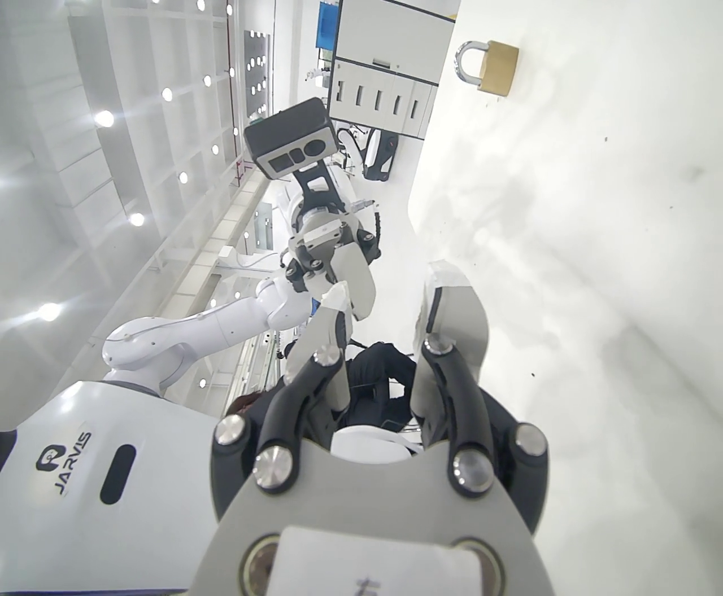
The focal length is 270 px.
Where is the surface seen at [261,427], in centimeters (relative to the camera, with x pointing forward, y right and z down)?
(7.2, -2.8, 3.9)

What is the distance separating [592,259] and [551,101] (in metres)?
0.145

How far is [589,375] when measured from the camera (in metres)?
0.172

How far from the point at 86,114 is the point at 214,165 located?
111.97 inches

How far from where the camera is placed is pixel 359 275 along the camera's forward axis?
21.7cm

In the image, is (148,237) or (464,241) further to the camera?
(148,237)

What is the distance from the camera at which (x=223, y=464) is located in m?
0.062

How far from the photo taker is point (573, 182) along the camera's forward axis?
192 millimetres

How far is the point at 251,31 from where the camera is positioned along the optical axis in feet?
16.260

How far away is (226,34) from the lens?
16.015 ft

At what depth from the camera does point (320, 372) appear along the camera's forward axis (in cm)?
8.3

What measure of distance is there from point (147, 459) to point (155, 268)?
523.2 centimetres

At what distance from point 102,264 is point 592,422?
16.215 feet

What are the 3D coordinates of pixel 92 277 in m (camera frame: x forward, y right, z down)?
(3.297, -3.585, -0.087)

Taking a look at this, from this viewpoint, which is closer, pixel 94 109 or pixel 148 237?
pixel 94 109

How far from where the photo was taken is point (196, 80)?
14.756 feet

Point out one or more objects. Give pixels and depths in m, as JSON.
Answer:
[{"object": "padlock", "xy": [497, 66], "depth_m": 0.261}]

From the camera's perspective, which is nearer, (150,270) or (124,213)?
(124,213)
